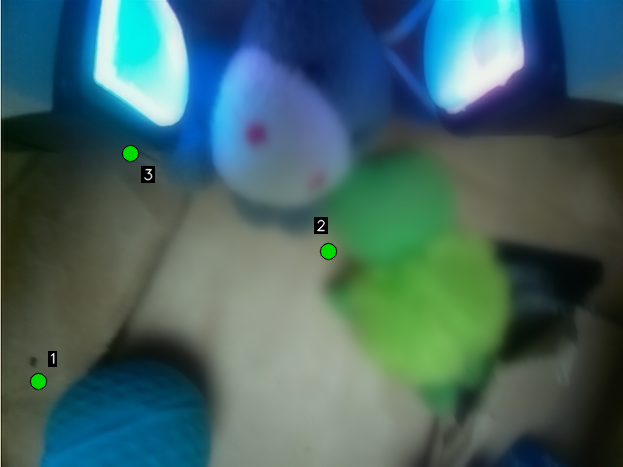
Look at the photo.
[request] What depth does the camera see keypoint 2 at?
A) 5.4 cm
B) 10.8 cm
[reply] B) 10.8 cm
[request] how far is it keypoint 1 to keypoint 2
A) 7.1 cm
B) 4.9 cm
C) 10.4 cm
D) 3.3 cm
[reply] C) 10.4 cm
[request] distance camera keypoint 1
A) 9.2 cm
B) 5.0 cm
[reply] A) 9.2 cm
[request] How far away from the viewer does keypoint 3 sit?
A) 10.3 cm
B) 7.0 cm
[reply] A) 10.3 cm
